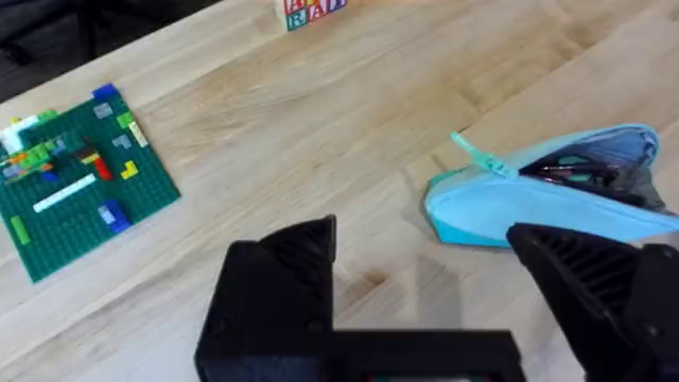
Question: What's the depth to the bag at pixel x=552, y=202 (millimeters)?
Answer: 349 millimeters.

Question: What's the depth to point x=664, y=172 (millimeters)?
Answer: 459 millimeters.

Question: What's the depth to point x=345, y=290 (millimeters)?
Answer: 397 millimeters.

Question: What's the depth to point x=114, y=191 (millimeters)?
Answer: 414 millimeters.

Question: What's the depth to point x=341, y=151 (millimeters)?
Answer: 445 millimeters.

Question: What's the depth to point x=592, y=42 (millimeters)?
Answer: 512 millimeters.

